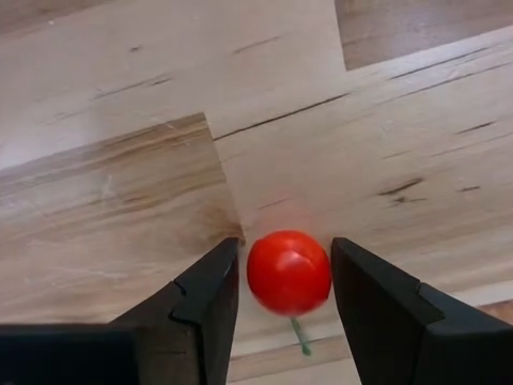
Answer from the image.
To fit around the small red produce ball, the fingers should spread 2.5 centimeters.
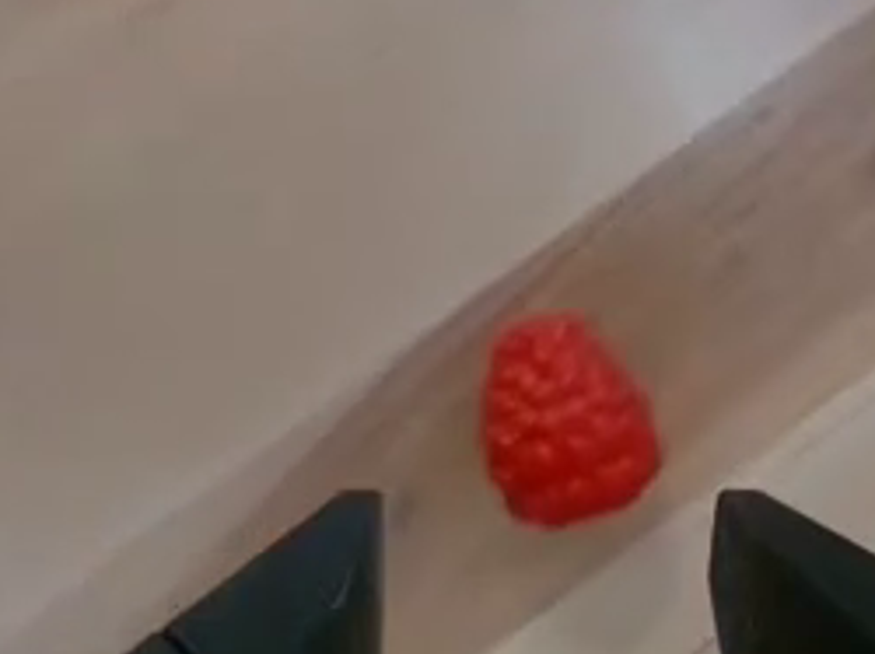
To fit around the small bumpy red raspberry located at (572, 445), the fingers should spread 2.1 centimeters.
